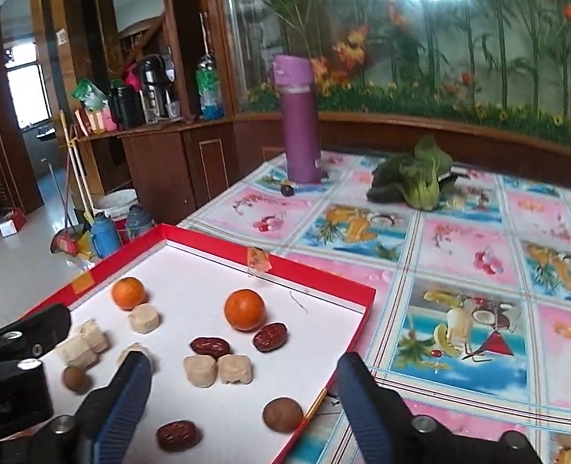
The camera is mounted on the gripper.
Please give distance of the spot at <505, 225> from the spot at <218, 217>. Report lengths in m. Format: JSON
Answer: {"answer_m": 0.42}
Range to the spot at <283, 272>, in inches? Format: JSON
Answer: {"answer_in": 13}
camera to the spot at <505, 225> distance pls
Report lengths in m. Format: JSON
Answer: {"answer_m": 0.42}
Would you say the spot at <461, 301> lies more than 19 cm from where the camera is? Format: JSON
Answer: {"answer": true}
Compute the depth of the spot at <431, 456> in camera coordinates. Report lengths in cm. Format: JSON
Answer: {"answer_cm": 6}
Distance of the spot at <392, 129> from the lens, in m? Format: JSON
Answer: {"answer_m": 1.23}
